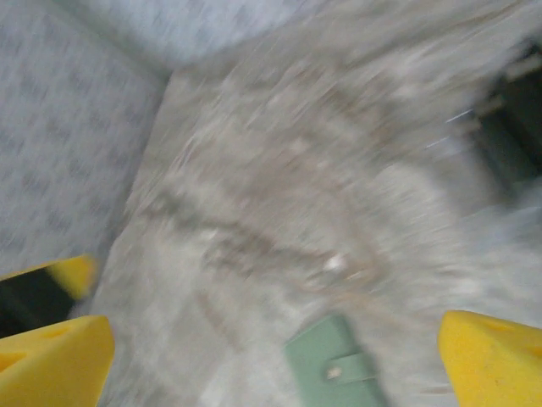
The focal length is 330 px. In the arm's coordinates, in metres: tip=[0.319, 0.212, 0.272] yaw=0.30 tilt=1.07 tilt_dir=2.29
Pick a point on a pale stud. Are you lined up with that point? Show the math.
Pale stud: at (334, 372)
Where the gripper would land, going straight down: (458, 357)
Offset right in the picture ≈ -0.117 m
Offset up in the picture ≈ -0.009 m
Picture right, in the arm's axes = (cos(yaw), sin(yaw)) = (cos(0.30), sin(0.30)) = (0.955, 0.296)
Picture up, in the arm's axes = (-sin(yaw), cos(yaw)) = (-0.296, 0.955)
Move = offset right × picture right + offset up × picture up = -0.117 × (0.955, 0.296) + (-0.009) × (-0.296, 0.955) = (-0.109, -0.043) m
New position = tip + move = (0.319, 0.212) + (-0.109, -0.043) = (0.210, 0.169) m
Length of the move = √((-0.109)² + (-0.043)²) = 0.117 m
Lined up (within 0.02 m)? 0.117 ≥ 0.02, so no
